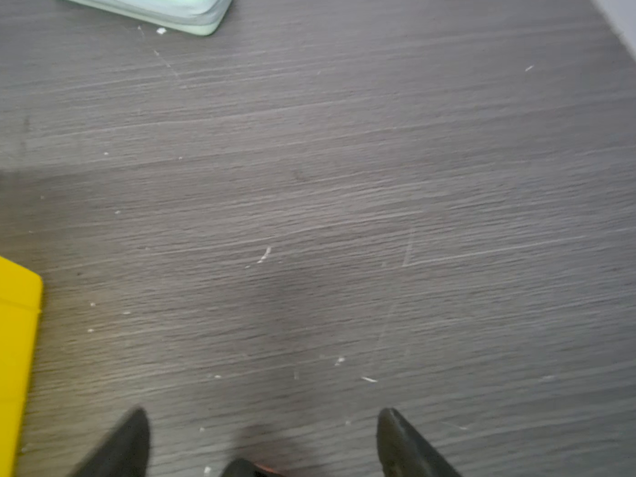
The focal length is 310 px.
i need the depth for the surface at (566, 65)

Looks like 11.2 inches.

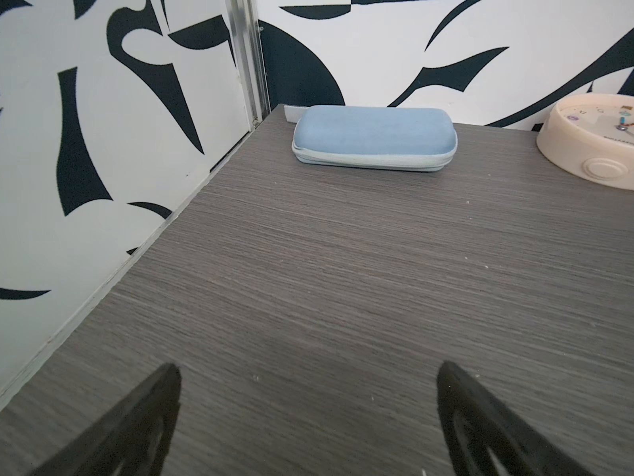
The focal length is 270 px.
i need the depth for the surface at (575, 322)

Looks like 7.4 inches.

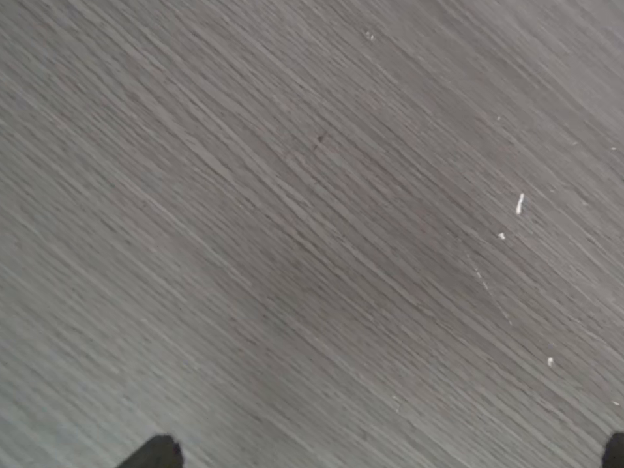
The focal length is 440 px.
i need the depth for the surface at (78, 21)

Looks like 7.3 inches.

